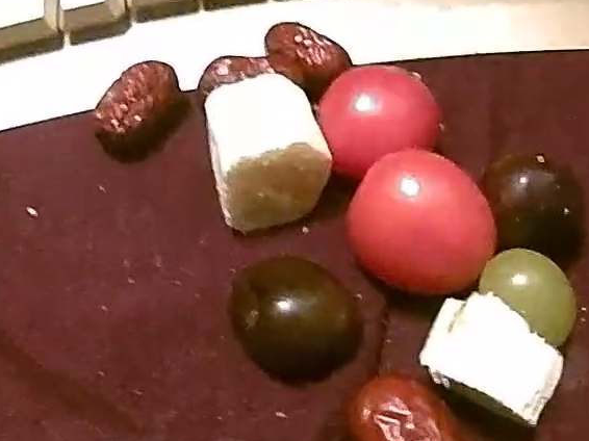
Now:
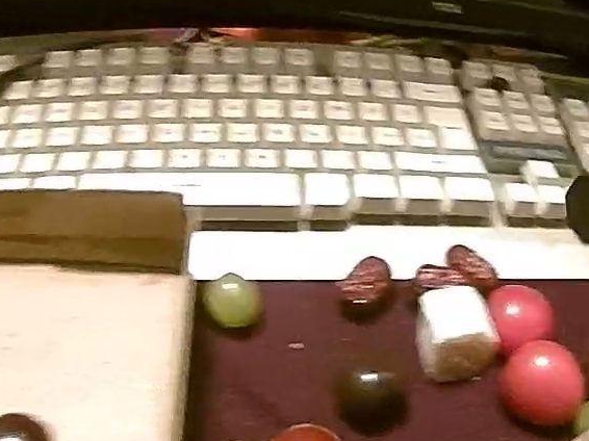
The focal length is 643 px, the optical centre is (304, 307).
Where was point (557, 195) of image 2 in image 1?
out of view
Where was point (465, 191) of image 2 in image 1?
out of view
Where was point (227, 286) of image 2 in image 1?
out of view
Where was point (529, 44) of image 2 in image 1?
out of view
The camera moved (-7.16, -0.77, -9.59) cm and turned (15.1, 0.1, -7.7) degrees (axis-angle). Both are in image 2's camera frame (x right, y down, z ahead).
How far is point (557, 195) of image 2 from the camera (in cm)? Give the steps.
Match in image 1: out of view, so can't triangulate
Depth ≈ 31.6 cm
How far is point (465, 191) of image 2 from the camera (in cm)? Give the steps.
Match in image 1: out of view, so can't triangulate
Depth ≈ 31.1 cm
